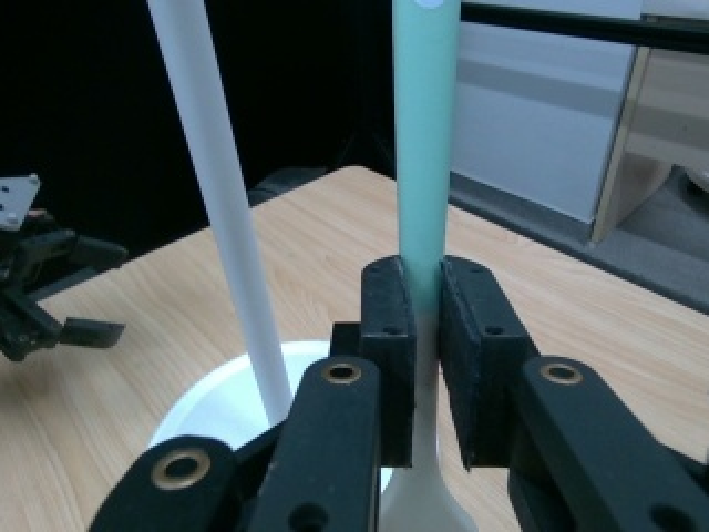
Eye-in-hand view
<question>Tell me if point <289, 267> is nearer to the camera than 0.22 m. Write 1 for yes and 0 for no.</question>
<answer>0</answer>
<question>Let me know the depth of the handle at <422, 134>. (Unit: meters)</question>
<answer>Close to 0.084 m.</answer>
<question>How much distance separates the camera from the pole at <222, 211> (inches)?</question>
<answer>Around 8.7 in.</answer>
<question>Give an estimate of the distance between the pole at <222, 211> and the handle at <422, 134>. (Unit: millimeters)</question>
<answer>Somewhere around 155 mm.</answer>
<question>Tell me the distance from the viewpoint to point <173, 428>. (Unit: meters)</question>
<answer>Approximately 0.367 m.</answer>
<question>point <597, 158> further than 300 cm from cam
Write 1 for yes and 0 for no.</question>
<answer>0</answer>
